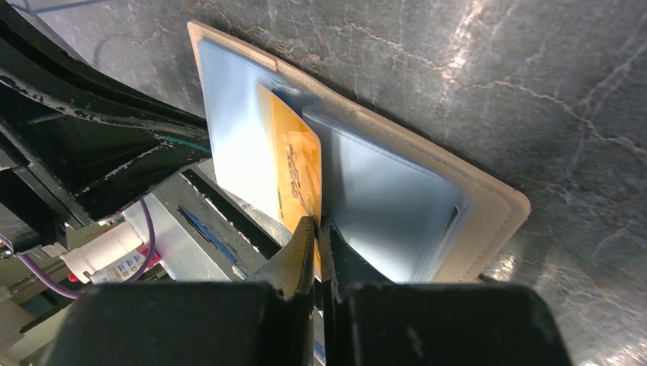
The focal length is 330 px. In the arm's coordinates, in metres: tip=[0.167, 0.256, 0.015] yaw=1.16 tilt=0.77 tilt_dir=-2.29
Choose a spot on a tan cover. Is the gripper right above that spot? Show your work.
Tan cover: at (500, 211)
Spot straight below the gripper: (335, 209)
Gap right in the image ≈ 0.064 m
Gap up in the image ≈ 0.042 m
Image right, in the arm's axes = (cos(yaw), sin(yaw)) = (cos(1.16), sin(1.16)) = (0.399, 0.917)
Image up, in the arm's axes = (-sin(yaw), cos(yaw)) = (-0.917, 0.399)
Move = gap right · image right + gap up · image up = 0.064 · (0.399, 0.917) + 0.042 · (-0.917, 0.399) = (-0.013, 0.075) m
New position = tip + move = (0.167, 0.256) + (-0.013, 0.075) = (0.154, 0.331) m
Distance to move = √((-0.013)² + 0.075²) = 0.076 m
Lined up (within 0.02 m)? 0.076 ≥ 0.02, so no
